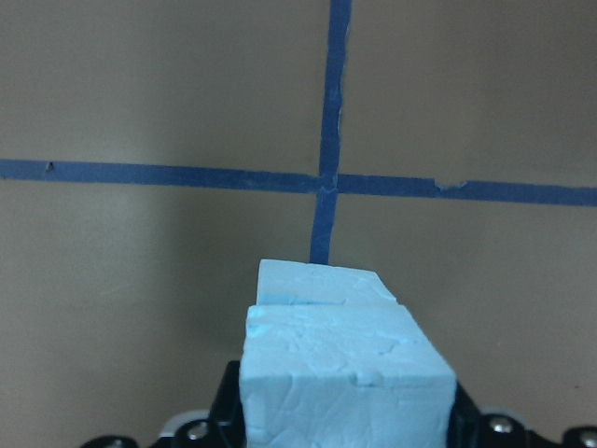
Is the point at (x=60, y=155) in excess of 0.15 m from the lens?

Yes.

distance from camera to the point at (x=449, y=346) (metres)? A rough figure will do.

0.24 m.

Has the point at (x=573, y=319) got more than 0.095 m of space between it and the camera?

Yes.

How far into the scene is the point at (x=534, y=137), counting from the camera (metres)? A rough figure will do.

0.21 m.

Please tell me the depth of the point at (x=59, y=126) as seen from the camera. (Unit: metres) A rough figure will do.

0.21 m.

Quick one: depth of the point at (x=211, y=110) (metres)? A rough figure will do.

0.21 m.

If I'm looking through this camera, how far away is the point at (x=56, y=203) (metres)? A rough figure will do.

0.22 m.

